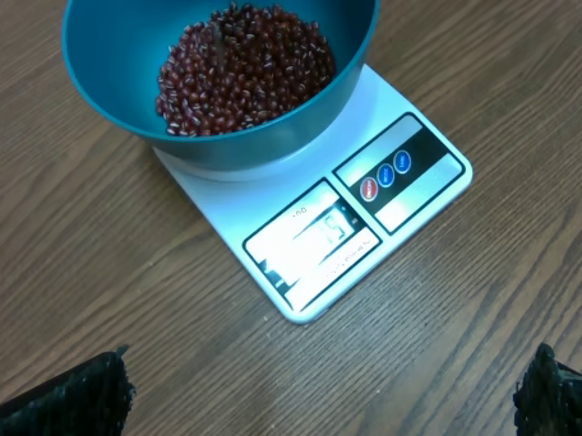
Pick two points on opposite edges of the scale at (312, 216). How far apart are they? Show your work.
Real size ≈ 15.1 cm
Edge pixels: (226, 242), (402, 95)
Size in pixels = √((402 - 226)² + (242 - 95)²) = 229 px
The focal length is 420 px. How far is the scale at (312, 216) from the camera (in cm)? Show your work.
Depth = focal length × real size / size in pixels = 420 × 15.1 / 229 = 27.7 cm
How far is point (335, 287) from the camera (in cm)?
24.6
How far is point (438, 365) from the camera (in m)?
0.24
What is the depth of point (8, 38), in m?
0.36
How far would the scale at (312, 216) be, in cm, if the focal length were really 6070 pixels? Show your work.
Depth = focal length × real size / size in pixels = 6070 × 15.1 / 229 = 400.2 cm
